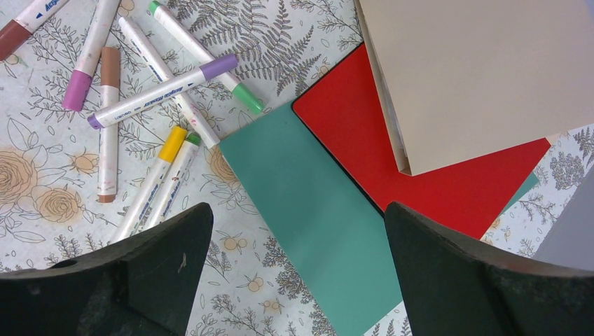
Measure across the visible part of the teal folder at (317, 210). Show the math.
Physical span ≈ 23.2 cm
Edges: (258, 119), (384, 314)
Span in the image = √((384 - 258)² + (314 - 119)²) = 232 px
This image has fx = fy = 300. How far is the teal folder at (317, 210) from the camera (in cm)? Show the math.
Depth = focal length × physical span / span in the image = 300 × 23.2 / 232 = 30.0 cm
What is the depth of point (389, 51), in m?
0.288
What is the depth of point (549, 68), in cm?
33.6
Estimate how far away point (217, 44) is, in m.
0.268
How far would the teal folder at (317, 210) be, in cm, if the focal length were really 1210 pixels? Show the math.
Depth = focal length × physical span / span in the image = 1210 × 23.2 / 232 = 121.0 cm
